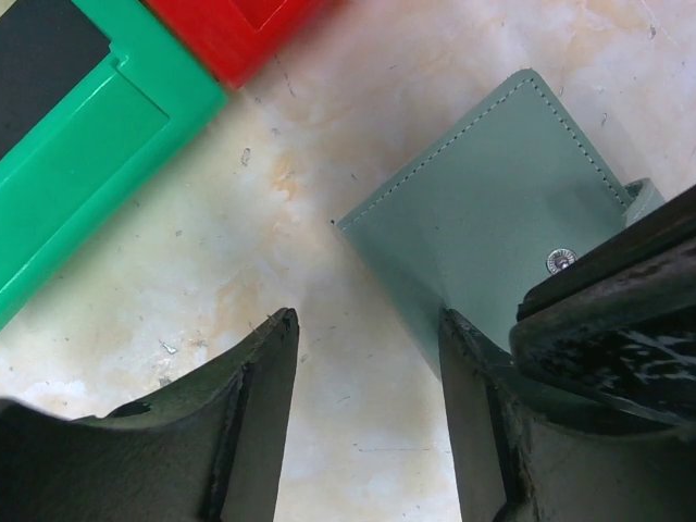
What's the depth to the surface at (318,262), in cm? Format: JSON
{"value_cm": 16.2}
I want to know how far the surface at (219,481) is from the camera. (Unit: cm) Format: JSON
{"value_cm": 7.2}
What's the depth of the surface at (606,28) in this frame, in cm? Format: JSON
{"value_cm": 15.4}
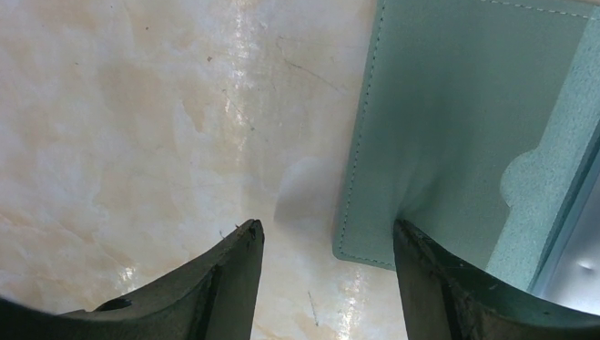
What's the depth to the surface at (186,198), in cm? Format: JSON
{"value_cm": 17.1}
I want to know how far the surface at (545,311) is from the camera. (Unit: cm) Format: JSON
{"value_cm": 6.5}
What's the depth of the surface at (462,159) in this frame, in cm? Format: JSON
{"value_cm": 13.2}
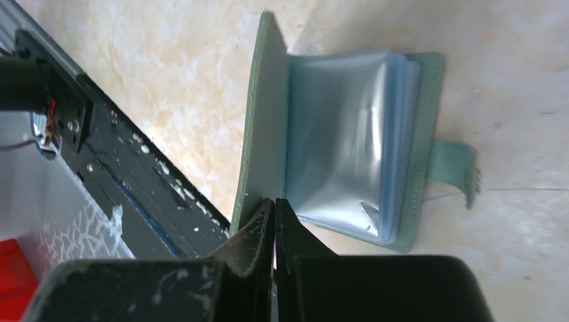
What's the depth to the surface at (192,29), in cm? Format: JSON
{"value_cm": 22.7}
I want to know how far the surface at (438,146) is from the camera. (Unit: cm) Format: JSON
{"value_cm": 14.5}
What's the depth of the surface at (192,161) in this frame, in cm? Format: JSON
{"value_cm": 24.7}
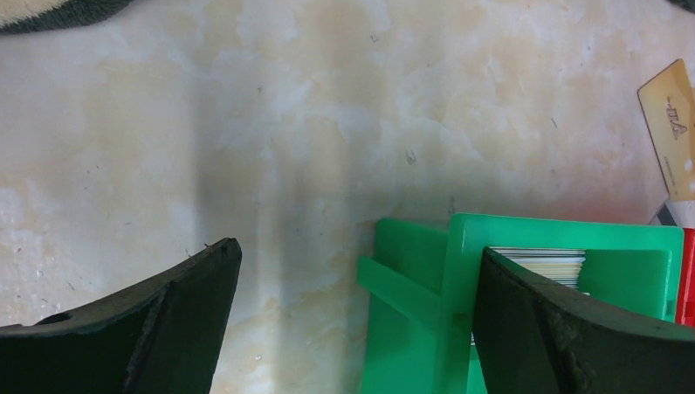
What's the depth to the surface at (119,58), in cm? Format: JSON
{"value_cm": 14.9}
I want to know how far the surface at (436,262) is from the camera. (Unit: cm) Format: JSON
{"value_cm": 14.4}
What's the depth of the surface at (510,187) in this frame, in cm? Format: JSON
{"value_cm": 22.4}
